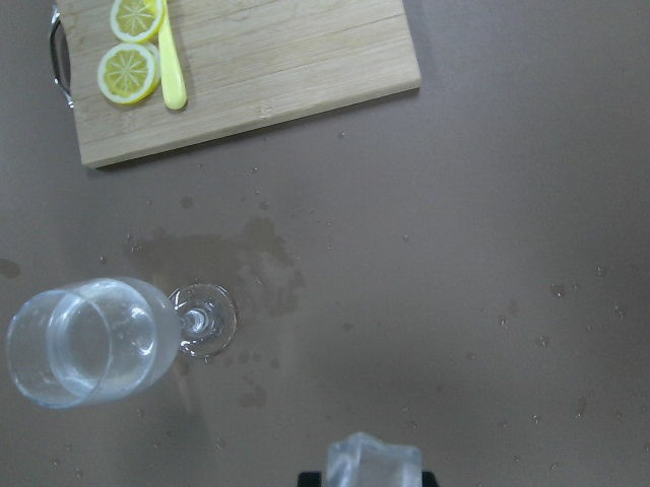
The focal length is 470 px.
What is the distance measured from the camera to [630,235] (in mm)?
394

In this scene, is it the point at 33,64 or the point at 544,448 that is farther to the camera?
the point at 33,64

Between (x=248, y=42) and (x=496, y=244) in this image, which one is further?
(x=248, y=42)

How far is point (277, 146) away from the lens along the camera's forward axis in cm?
44.0

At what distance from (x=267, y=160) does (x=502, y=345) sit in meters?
0.266

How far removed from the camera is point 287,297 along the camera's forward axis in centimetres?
42.7

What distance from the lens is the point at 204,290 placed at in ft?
1.433

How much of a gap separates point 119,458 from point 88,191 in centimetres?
25.6

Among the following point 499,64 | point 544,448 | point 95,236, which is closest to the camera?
point 544,448

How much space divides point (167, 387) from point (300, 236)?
0.186m

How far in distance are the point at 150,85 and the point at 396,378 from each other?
34.7 cm

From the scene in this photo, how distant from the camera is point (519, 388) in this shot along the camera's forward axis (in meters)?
0.395

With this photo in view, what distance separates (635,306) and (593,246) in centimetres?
6.0

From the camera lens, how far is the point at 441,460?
399 millimetres

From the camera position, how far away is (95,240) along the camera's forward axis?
17.96 inches

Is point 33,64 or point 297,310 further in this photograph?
point 33,64

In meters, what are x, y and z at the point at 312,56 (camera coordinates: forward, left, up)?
(0.425, 0.013, 0.168)

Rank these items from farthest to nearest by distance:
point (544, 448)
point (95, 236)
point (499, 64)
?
point (95, 236), point (499, 64), point (544, 448)

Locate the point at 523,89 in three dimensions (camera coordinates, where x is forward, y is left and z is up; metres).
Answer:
(0.415, -0.174, 0.135)

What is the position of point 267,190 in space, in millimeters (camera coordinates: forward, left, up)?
(438, 55, 48)

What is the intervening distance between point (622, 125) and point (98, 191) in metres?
0.483

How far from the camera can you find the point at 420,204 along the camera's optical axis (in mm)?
418

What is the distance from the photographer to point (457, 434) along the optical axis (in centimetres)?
39.9
